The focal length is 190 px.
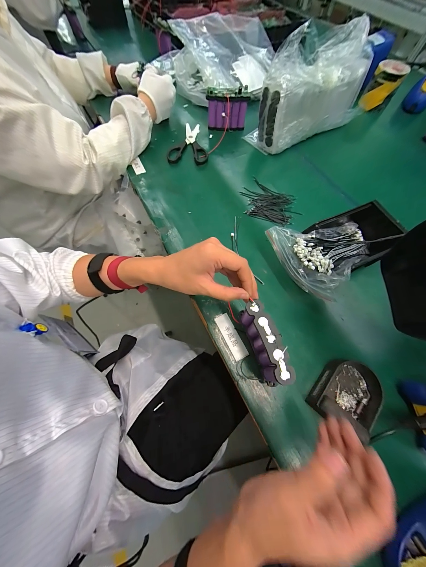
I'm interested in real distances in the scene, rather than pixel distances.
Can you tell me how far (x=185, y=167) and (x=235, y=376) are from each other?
0.54 m

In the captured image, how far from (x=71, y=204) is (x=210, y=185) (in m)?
0.46

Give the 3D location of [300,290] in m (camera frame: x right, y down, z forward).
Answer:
(0.178, 0.015, 0.379)

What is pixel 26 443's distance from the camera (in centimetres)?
18.0

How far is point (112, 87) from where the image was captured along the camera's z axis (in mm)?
667

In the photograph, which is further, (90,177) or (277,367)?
(90,177)

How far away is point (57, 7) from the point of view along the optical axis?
2.450 feet

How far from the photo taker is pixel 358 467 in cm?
18.4

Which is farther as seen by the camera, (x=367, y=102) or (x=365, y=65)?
(x=367, y=102)

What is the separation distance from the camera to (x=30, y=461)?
0.18 meters

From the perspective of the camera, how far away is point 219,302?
13.81 inches

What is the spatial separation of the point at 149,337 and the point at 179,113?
747 millimetres

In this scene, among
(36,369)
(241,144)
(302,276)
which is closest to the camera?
(36,369)

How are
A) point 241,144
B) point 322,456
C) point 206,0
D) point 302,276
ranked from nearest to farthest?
point 322,456
point 302,276
point 241,144
point 206,0

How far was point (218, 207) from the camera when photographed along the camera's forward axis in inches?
17.71

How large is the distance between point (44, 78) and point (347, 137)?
2.910 feet

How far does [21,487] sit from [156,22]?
137.6 cm

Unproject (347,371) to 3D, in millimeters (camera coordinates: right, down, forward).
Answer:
(225, 147, 310)

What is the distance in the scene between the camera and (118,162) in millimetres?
463

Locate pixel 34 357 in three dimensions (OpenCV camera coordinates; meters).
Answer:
(-0.227, 0.095, 0.237)

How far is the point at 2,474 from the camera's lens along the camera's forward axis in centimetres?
16.7

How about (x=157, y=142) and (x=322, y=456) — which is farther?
(x=157, y=142)

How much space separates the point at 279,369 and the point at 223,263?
14.5 centimetres
